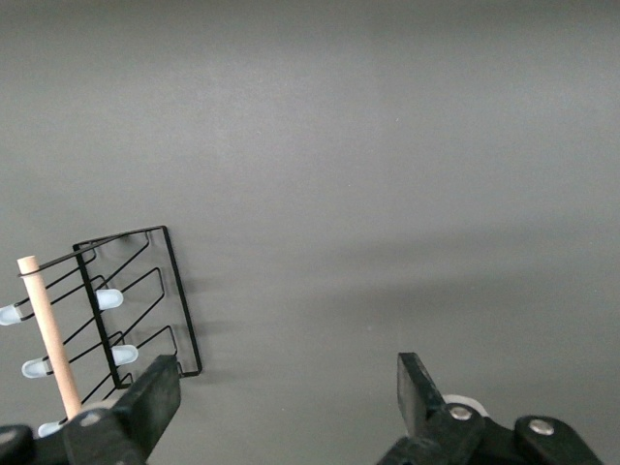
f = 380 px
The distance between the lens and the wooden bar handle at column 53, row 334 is 294mm.
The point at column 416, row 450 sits 84mm from the camera.
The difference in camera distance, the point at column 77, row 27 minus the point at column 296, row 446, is -111mm.
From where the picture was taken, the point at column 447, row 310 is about 537mm away.
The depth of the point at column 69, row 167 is 505mm.
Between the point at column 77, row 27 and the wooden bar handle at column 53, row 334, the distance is 397mm.
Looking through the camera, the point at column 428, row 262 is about 524mm away.
